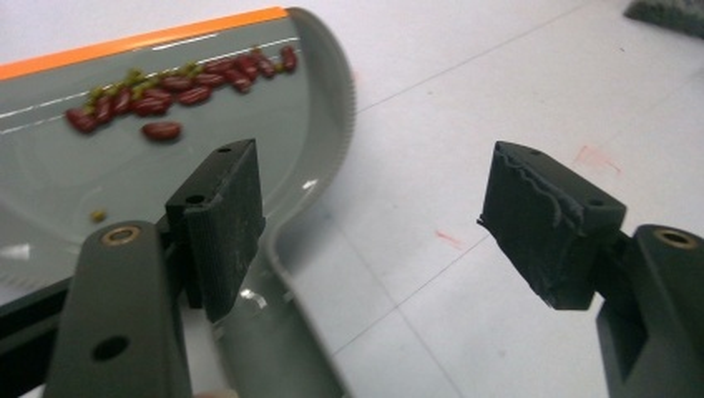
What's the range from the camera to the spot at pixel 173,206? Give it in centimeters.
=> The distance from the camera to the spot at pixel 173,206 is 7.4 centimeters.
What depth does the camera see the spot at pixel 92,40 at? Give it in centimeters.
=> The depth at the spot at pixel 92,40 is 18.8 centimeters.
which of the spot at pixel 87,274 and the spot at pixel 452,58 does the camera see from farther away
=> Comparing the spot at pixel 452,58 and the spot at pixel 87,274, the more distant object is the spot at pixel 452,58.
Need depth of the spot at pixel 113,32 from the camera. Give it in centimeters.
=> The range from the camera to the spot at pixel 113,32 is 19.3 centimeters.
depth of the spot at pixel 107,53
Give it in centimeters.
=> The distance from the camera to the spot at pixel 107,53 is 18.2 centimeters.
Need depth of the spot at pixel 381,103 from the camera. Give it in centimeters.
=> The depth at the spot at pixel 381,103 is 19.4 centimeters.
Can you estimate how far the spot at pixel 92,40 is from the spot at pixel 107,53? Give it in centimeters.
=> The distance from the spot at pixel 107,53 to the spot at pixel 92,40 is 1.7 centimeters.
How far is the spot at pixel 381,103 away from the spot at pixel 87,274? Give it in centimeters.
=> The straight-line distance between the spot at pixel 381,103 and the spot at pixel 87,274 is 15.9 centimeters.
